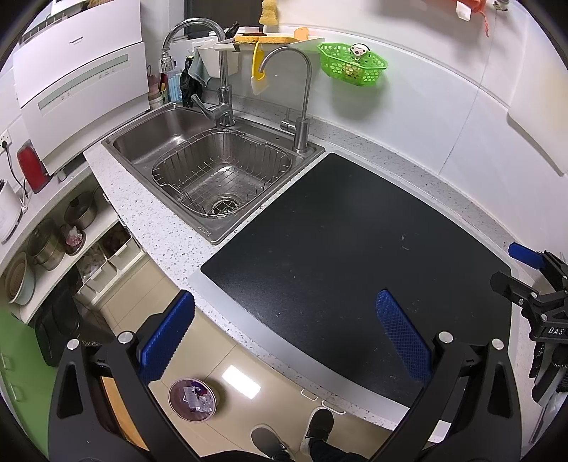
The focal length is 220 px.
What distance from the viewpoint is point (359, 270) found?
13.66 inches

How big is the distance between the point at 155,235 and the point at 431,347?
42.4 cm

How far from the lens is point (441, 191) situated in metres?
0.463

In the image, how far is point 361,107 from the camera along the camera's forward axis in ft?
1.562

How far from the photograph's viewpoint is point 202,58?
1.646 ft

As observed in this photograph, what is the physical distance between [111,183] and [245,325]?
0.513 meters

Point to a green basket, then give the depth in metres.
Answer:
[351,64], 0.325 metres

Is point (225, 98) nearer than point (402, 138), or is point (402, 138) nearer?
point (402, 138)

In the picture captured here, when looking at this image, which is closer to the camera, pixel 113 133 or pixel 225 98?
pixel 225 98

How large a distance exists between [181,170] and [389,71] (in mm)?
633

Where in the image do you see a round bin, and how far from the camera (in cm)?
(192, 399), 71.6 cm

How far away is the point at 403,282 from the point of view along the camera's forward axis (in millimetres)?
336

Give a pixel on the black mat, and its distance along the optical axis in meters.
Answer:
(348, 242), 0.381 meters

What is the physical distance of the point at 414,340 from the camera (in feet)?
0.225

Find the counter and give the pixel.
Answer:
(149, 227)

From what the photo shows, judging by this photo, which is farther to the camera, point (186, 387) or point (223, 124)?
point (186, 387)

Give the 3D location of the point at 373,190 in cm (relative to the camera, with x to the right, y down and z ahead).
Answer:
(21.1, -9.3, 47.8)

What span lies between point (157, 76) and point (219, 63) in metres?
0.606

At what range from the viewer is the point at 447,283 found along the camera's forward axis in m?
0.336

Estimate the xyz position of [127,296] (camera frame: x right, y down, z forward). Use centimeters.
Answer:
(-96.6, 40.9, 104.9)

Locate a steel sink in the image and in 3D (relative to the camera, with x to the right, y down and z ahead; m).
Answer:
(213, 167), at (-0.232, -0.206, 0.675)

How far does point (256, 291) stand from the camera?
12.31 inches
